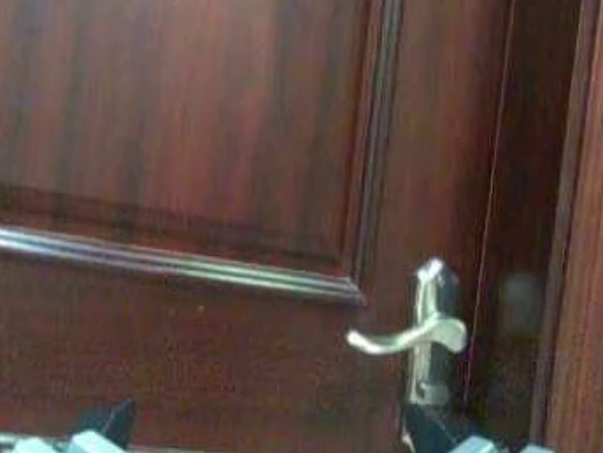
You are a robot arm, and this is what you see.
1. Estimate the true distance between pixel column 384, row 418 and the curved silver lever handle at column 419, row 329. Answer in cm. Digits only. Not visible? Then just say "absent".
9.0
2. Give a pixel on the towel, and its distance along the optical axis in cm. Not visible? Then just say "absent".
absent
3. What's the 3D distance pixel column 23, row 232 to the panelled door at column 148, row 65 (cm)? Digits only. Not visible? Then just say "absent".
15.9
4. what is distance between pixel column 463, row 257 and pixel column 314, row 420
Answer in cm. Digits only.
19.5
